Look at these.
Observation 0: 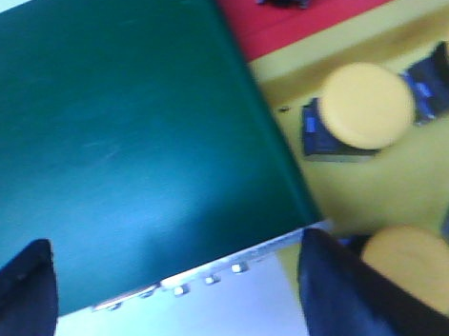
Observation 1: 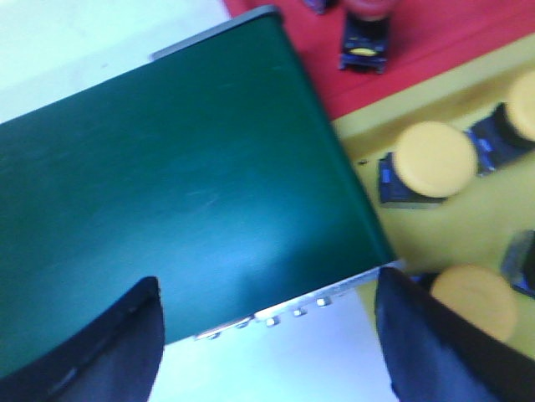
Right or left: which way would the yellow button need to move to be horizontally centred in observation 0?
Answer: Left
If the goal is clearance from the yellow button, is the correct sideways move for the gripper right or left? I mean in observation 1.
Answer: Left
